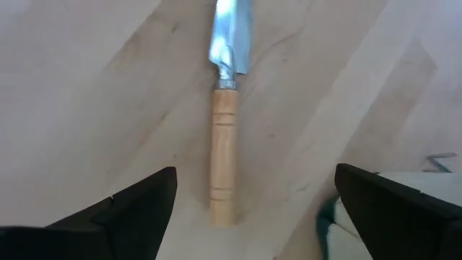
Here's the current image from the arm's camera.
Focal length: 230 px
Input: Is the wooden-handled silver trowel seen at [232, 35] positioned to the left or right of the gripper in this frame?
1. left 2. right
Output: 1.
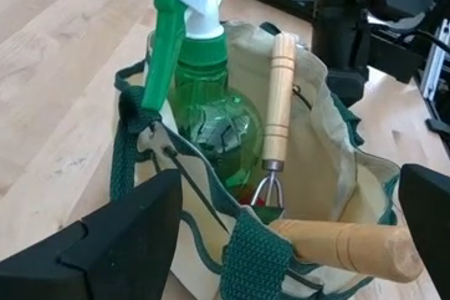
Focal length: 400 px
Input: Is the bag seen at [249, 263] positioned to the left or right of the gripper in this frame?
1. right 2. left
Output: 2.
